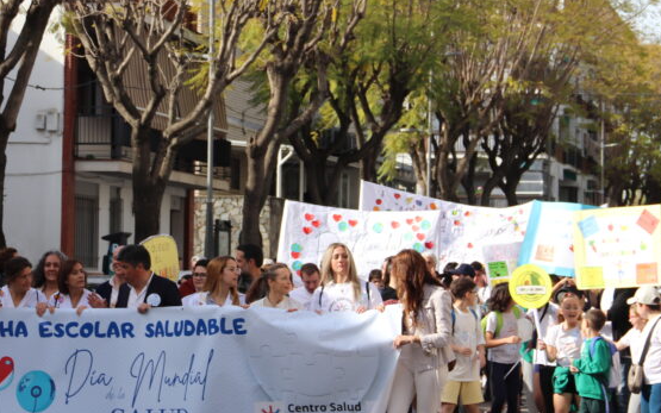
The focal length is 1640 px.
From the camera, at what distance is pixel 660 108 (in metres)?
67.7

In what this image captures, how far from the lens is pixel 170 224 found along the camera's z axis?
46998mm

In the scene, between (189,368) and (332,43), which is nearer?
(189,368)

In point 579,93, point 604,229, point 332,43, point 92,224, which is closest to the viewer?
point 604,229

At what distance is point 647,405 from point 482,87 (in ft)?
94.8

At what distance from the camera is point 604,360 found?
1337 centimetres

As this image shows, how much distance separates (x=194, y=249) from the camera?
4966 centimetres

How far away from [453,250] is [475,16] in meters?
16.4

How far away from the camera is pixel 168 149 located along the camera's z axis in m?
25.8

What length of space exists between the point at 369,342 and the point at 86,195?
29206 mm

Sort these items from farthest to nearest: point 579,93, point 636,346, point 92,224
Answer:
point 579,93 → point 92,224 → point 636,346

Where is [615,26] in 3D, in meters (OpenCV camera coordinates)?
(7.71, -4.88, 44.73)

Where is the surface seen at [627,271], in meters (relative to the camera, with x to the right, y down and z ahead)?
(3.16, 0.69, 17.72)

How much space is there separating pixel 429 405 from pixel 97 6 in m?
16.4

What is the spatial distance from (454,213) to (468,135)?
25.5 m

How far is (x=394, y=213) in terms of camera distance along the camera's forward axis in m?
20.8

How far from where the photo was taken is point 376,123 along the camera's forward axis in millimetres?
37985

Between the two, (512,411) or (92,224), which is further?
(92,224)

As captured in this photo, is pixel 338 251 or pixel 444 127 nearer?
pixel 338 251

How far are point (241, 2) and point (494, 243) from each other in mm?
7797

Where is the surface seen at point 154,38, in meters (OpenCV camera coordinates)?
(-2.92, -2.78, 26.91)

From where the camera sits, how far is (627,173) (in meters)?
73.0

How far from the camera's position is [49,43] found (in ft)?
123
